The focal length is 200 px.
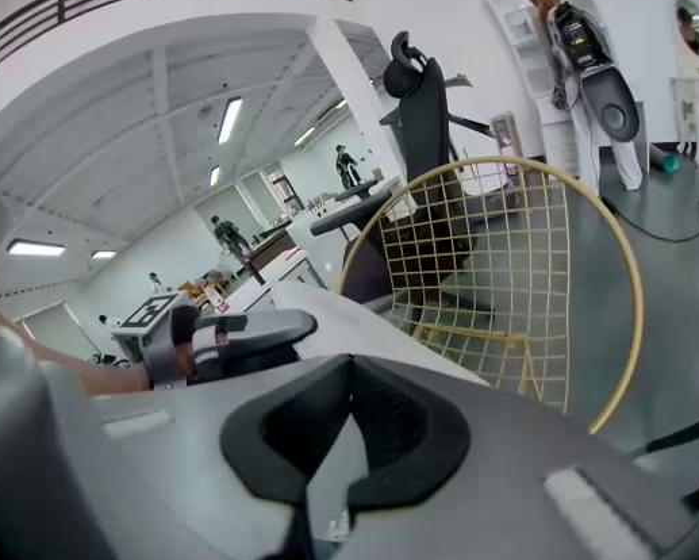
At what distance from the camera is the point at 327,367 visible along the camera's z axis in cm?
9.3

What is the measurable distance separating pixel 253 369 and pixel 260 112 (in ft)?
14.867

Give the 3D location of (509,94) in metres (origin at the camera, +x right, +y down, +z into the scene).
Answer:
(1.585, -1.781, 1.196)

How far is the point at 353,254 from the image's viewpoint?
0.485m

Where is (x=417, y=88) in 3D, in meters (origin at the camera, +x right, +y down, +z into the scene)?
(0.229, -0.637, 0.495)

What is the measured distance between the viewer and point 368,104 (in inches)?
59.54

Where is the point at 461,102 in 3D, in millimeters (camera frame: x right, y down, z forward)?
(708, -1094, 896)

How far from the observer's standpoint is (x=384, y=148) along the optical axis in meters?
1.745

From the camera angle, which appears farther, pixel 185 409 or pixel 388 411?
pixel 388 411

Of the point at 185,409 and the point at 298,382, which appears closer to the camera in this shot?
the point at 185,409

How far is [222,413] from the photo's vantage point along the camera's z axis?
5.5 cm

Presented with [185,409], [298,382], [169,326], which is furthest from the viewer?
[169,326]

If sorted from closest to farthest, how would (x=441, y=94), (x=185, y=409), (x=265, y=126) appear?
(x=185, y=409)
(x=441, y=94)
(x=265, y=126)

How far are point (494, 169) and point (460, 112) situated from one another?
0.433 meters

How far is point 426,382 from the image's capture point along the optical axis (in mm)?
79

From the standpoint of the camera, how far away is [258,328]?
16.2 centimetres

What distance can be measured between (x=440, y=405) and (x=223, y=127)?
3593mm

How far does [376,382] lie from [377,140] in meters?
2.177

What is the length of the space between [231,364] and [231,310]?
45.09 inches

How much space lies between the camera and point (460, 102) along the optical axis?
35.30 inches

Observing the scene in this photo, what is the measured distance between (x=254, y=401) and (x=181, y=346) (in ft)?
0.410

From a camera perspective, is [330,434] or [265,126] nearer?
[330,434]

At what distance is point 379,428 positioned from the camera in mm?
92
